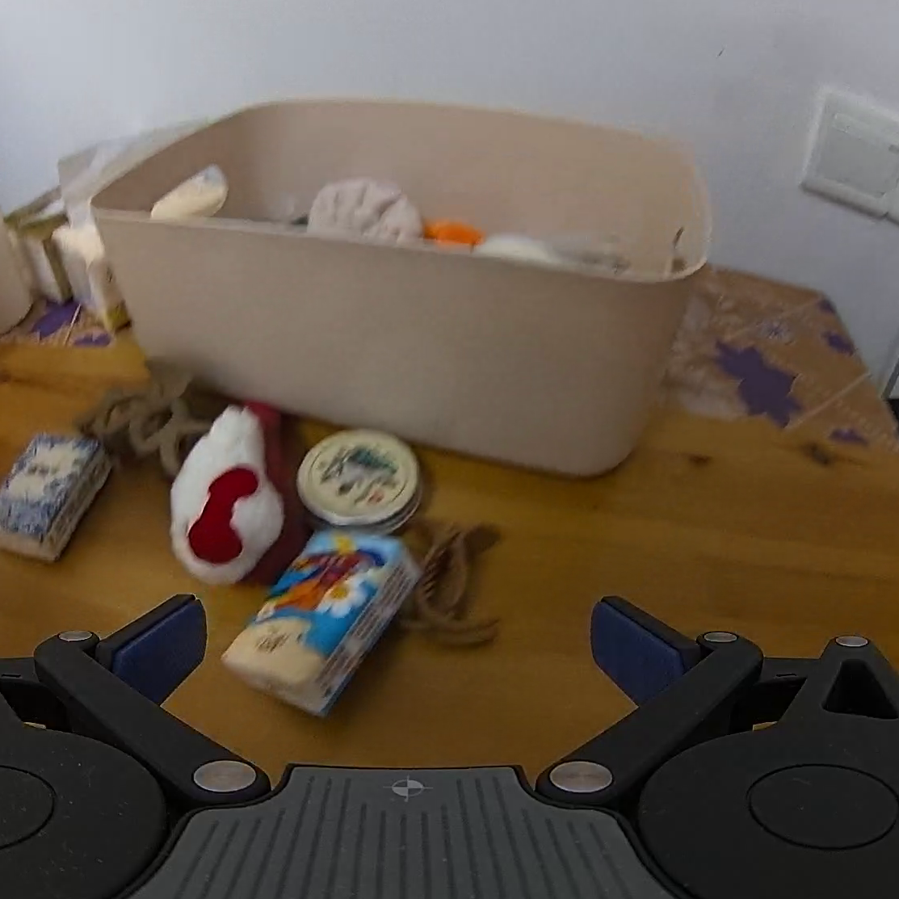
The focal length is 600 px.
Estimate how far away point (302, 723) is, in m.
0.193
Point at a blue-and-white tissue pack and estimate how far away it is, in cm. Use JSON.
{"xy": [44, 497], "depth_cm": 23.4}
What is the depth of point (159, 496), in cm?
26.2
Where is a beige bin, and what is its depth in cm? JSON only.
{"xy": [411, 346], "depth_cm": 22.2}
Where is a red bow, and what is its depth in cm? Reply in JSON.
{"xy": [229, 501], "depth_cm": 19.7}
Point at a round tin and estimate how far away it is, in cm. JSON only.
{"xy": [360, 479], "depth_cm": 24.2}
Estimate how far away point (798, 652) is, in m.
0.199
